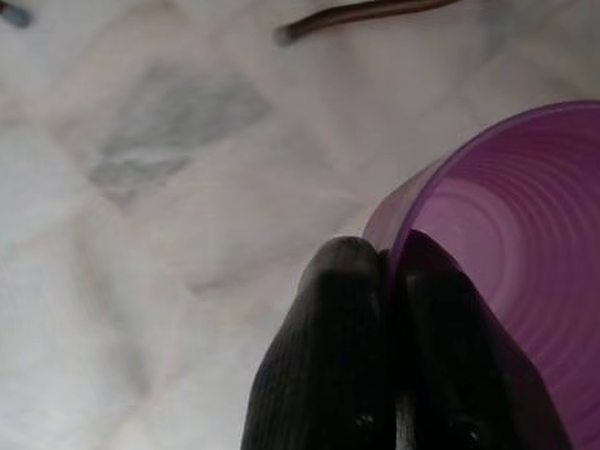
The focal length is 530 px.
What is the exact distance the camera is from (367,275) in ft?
0.235

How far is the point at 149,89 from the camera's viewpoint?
788 mm

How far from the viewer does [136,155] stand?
0.759 m

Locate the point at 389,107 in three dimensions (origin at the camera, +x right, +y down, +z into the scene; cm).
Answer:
(13.1, -17.1, 76.1)

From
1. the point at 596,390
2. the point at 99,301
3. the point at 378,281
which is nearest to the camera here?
the point at 378,281

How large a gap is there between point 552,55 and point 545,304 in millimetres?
739

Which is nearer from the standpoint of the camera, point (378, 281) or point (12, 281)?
point (378, 281)

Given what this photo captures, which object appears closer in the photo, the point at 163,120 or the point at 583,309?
the point at 583,309

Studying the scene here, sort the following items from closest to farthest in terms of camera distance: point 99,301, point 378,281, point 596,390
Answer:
1. point 378,281
2. point 596,390
3. point 99,301

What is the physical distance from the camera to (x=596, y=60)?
0.752 m

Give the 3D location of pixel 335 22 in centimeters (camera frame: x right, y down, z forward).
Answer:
(4.9, -26.9, 69.7)

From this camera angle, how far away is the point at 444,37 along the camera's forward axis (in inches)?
30.47

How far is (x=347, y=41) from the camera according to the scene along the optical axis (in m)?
0.781

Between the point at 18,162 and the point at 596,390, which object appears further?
the point at 18,162

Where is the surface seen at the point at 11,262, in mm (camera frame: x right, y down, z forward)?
(-393, 51, 751)

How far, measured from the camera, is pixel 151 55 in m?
0.802

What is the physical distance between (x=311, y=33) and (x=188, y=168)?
0.273 meters

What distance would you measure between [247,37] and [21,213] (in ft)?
1.340

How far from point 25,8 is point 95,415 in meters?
0.616

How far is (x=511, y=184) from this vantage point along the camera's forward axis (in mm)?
140

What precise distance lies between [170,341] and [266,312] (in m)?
0.131

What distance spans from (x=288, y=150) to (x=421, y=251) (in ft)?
2.197

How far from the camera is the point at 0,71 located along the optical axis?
0.826 m
